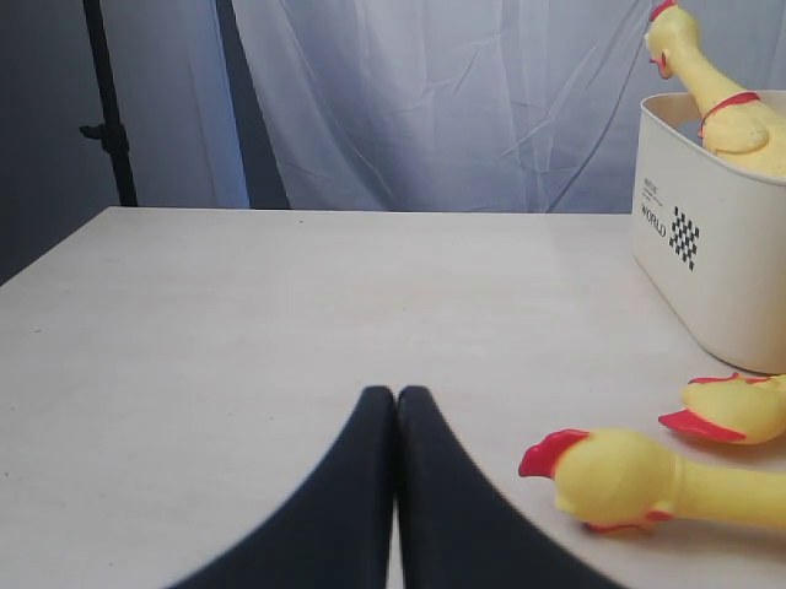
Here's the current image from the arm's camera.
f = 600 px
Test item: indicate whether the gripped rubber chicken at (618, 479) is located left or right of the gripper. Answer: Right
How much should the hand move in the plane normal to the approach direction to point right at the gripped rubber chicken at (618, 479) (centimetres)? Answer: 10.7 cm to the right / 12.7 cm down
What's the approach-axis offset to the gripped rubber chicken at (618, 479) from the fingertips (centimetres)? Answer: 13.9 cm
